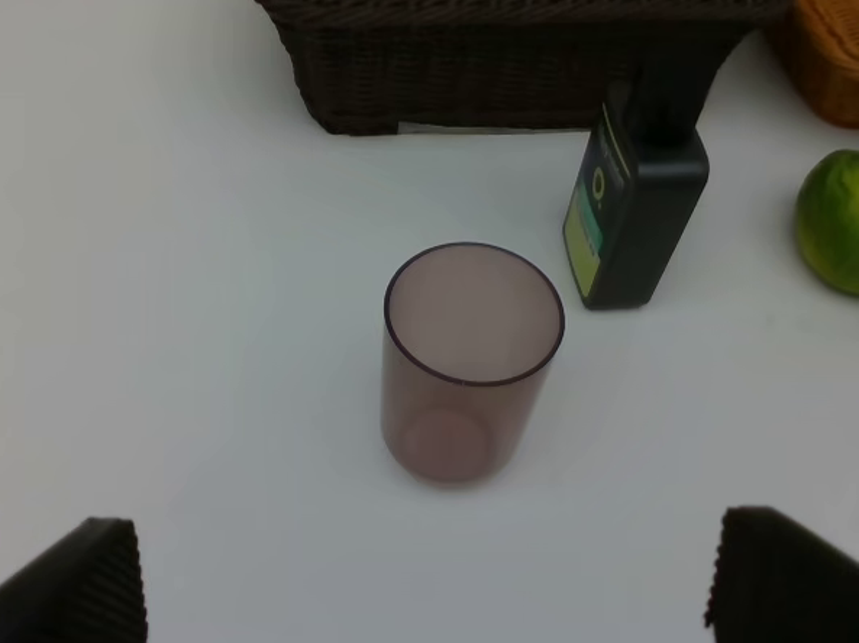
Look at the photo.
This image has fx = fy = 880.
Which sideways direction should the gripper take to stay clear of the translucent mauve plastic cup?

left

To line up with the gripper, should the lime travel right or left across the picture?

left

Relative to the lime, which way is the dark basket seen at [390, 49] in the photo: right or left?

left

